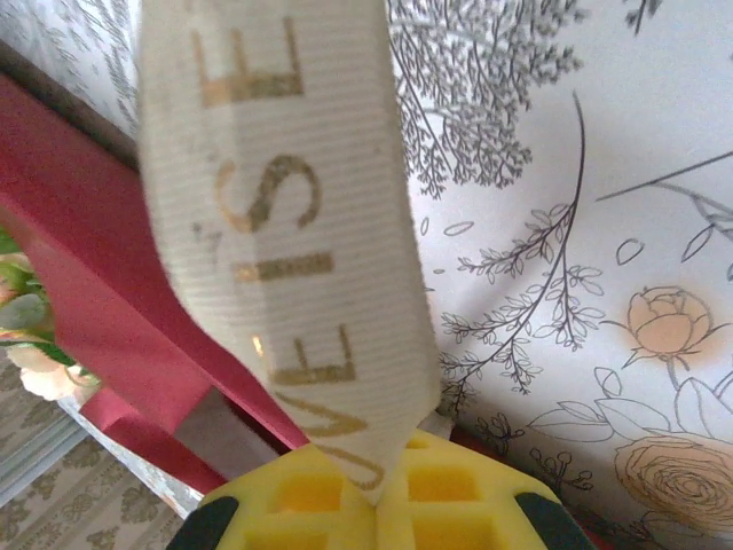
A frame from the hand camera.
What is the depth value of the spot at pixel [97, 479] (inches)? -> 29.8 in
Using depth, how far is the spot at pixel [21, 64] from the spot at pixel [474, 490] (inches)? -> 9.2 in
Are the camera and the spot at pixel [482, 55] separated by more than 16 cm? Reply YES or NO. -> NO
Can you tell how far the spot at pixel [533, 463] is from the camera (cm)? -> 15.4 cm
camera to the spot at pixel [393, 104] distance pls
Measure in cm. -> 4.4 cm
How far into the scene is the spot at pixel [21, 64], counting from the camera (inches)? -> 7.3 in
